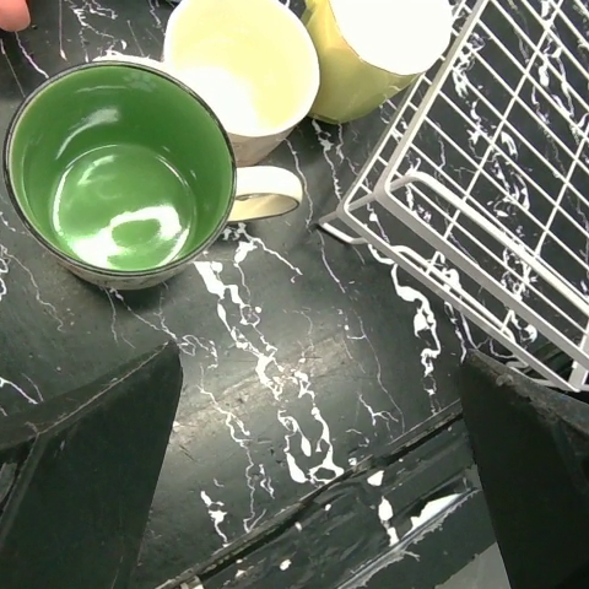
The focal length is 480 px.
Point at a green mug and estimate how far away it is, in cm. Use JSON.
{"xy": [124, 178], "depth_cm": 31.1}
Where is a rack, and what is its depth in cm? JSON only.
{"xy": [517, 160], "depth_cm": 45.9}
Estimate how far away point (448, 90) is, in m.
0.430
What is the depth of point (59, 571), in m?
0.083
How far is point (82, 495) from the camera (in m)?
0.090
